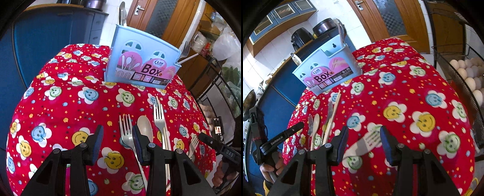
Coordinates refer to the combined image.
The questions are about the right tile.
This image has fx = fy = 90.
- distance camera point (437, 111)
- 105 mm.
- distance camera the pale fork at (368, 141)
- 138 mm.
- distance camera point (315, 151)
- 71 mm.
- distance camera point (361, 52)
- 377 mm.
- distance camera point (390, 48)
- 300 mm.
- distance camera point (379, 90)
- 189 mm.
